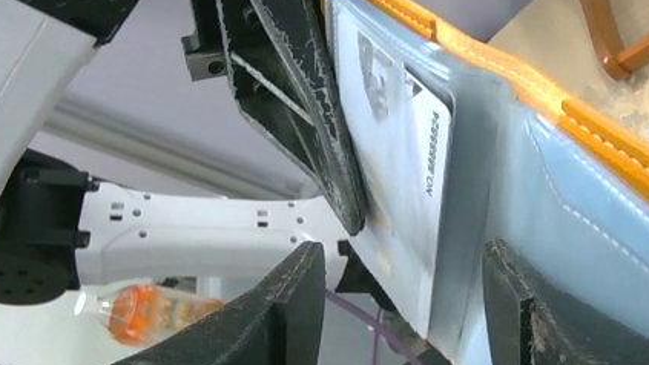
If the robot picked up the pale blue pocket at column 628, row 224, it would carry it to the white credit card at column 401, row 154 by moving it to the left in the frame.
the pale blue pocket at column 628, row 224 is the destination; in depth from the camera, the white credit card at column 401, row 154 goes closer
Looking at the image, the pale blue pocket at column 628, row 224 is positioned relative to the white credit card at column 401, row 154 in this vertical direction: down.
